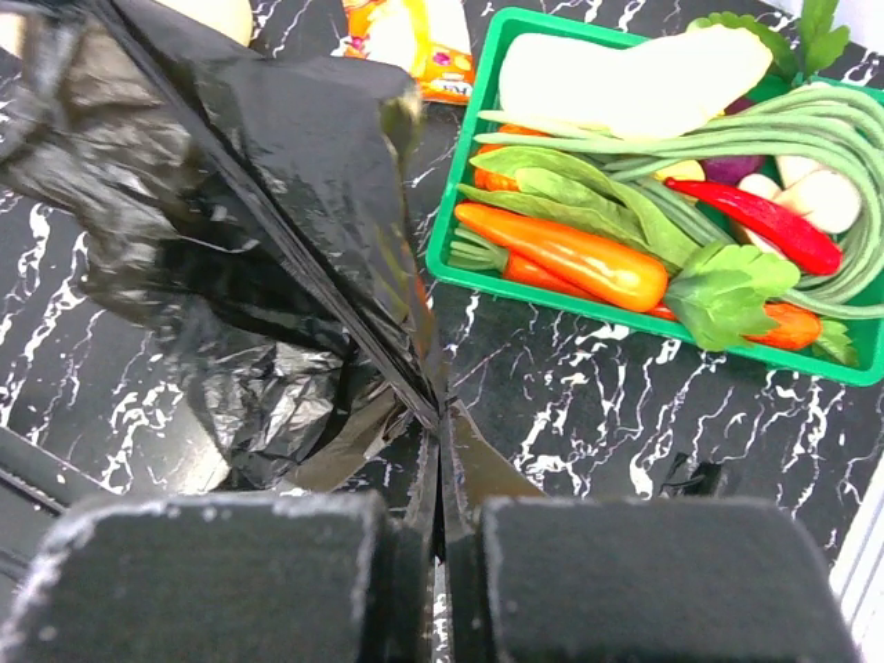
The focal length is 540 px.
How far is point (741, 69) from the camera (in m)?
0.386
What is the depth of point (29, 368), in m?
0.496
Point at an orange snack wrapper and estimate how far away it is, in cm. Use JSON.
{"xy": [416, 35], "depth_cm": 47.9}
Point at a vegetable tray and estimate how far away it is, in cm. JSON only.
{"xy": [602, 311], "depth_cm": 42.7}
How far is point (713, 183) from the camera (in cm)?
44.1
